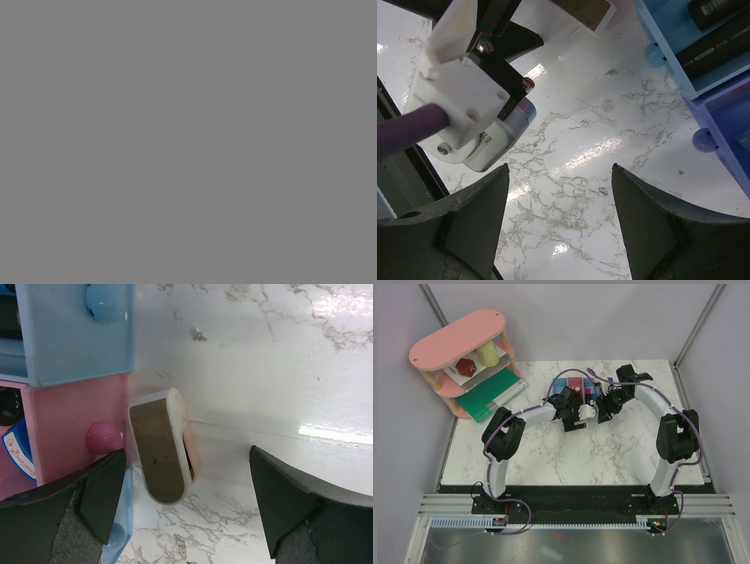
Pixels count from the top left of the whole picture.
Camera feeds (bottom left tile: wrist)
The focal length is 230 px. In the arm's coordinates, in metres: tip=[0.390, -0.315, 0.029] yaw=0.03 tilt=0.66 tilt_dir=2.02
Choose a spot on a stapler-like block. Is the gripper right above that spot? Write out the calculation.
Stapler-like block: at (158, 449)
Where the gripper would land: (187, 453)
Error right in the image ≈ -0.009 m
Error up in the image ≈ 0.011 m
Image right, in the arm's axes = (cos(yaw), sin(yaw)) = (cos(0.03), sin(0.03)) = (1.000, 0.030)
Image up, in the arm's axes = (-sin(yaw), cos(yaw)) = (-0.030, 1.000)
Move = error right × image right + error up × image up = -0.009 × (1.000, 0.030) + 0.011 × (-0.030, 1.000) = (-0.009, 0.011) m
New position = tip + move = (0.390, -0.315) + (-0.009, 0.011) = (0.381, -0.304) m
Distance to move = √((-0.009)² + 0.011²) = 0.014 m
Lined up (within 0.02 m)? 0.014 < 0.02, so yes
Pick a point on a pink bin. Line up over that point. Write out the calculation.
Pink bin: at (76, 419)
Where the gripper would land: (187, 453)
Error right in the image ≈ -0.047 m
Error up in the image ≈ 0.030 m
Image right, in the arm's axes = (cos(yaw), sin(yaw)) = (cos(0.03), sin(0.03)) = (1.000, 0.030)
Image up, in the arm's axes = (-sin(yaw), cos(yaw)) = (-0.030, 1.000)
Move = error right × image right + error up × image up = -0.047 × (1.000, 0.030) + 0.030 × (-0.030, 1.000) = (-0.048, 0.029) m
New position = tip + move = (0.390, -0.315) + (-0.048, 0.029) = (0.342, -0.286) m
Distance to move = √((-0.048)² + 0.029²) = 0.056 m
Lined up before the move (within 0.02 m)? 0.056 ≥ 0.02, so no
